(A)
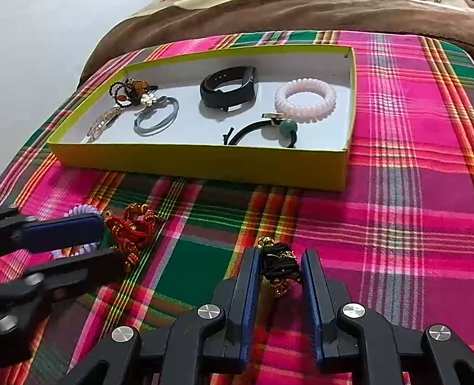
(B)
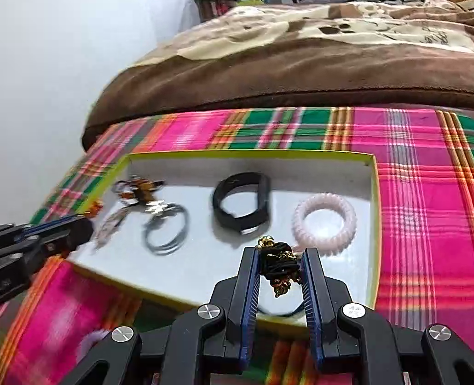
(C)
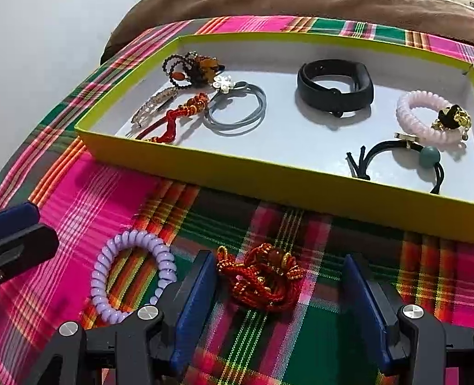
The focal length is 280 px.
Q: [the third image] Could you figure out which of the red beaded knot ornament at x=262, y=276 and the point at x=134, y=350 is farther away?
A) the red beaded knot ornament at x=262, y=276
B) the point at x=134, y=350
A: A
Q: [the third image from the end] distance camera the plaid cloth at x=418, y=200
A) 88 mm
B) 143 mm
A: B
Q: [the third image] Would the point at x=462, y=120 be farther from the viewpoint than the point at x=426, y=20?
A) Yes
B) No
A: B
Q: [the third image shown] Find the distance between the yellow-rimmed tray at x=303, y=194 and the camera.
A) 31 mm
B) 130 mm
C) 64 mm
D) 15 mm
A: B
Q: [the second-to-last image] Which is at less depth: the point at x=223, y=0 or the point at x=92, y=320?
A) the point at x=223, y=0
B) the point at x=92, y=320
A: B
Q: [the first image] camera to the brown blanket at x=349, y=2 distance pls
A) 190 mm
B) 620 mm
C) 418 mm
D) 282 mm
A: B
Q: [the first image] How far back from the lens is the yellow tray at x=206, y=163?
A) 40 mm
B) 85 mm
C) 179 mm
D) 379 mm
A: C
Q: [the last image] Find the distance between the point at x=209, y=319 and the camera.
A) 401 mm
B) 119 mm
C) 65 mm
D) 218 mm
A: B
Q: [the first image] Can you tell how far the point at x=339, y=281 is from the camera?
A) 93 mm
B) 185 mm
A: A
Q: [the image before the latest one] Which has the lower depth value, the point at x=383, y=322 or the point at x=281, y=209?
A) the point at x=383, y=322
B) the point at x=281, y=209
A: A
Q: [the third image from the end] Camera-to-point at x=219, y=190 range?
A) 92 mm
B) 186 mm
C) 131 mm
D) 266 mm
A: B
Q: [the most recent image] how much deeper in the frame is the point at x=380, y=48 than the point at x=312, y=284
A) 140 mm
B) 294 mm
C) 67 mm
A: C
